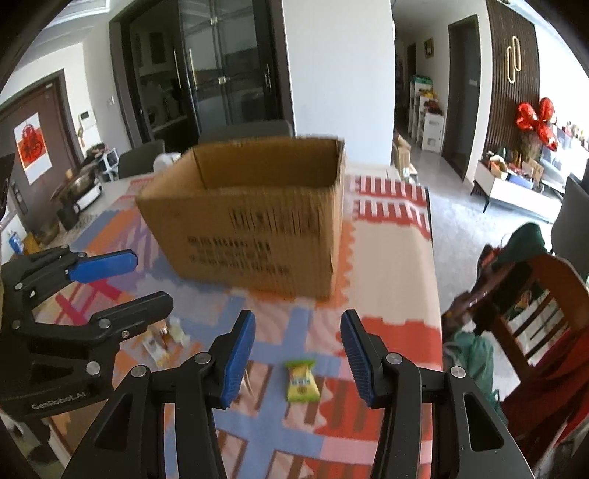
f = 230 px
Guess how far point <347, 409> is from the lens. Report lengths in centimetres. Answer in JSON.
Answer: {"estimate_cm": 17.5}
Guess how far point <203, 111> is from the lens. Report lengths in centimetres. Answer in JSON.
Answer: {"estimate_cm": 135.2}
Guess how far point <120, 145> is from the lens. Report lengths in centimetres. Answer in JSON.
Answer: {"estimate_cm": 151.4}
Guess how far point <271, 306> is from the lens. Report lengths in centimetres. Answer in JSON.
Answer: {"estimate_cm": 27.3}
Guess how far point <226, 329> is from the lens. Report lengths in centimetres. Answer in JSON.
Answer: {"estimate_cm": 25.3}
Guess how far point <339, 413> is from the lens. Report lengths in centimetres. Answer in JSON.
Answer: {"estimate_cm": 17.4}
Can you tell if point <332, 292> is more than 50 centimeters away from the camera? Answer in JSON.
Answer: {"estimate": false}
